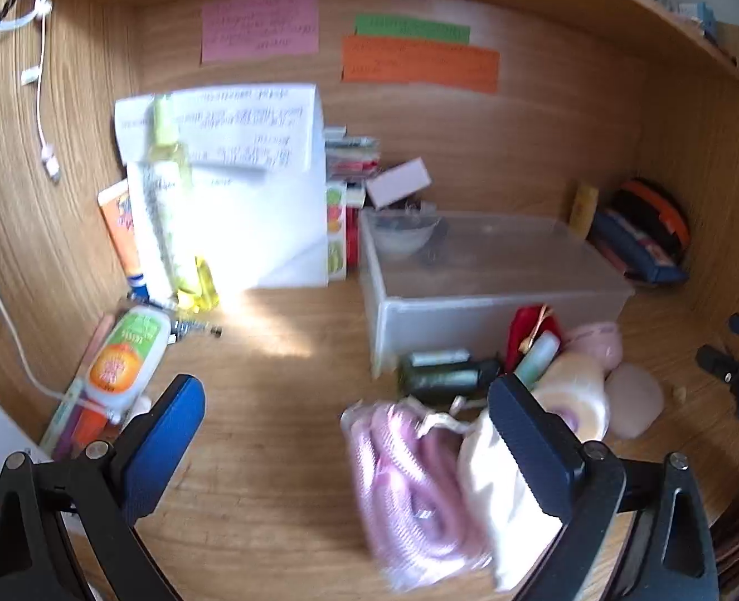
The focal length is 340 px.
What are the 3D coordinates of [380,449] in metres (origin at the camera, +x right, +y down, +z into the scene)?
(0.007, 0.078, 0.167)

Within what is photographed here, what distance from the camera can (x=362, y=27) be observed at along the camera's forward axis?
12.43 inches

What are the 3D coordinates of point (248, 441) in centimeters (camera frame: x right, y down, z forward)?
(-8.5, 10.2, 22.0)

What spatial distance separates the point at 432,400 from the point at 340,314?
0.462 ft

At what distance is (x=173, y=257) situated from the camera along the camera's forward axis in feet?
0.954

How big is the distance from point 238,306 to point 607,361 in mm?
354

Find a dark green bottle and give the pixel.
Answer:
[445,374]

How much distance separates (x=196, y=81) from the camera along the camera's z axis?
1.066 ft

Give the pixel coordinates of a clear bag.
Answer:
(414,488)

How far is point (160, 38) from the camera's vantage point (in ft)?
0.901

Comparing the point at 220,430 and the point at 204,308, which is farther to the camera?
the point at 204,308

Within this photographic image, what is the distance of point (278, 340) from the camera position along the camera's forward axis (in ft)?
1.000

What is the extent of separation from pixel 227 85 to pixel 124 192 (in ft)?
0.610

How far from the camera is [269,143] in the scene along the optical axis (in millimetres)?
244

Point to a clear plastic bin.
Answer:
(492, 287)

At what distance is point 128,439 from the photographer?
6.4 cm

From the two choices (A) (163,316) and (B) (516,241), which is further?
(B) (516,241)

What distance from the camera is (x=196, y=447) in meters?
0.208

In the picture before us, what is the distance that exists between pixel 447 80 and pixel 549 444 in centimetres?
43.8

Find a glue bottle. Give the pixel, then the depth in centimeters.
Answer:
(127,354), 23.6 centimeters
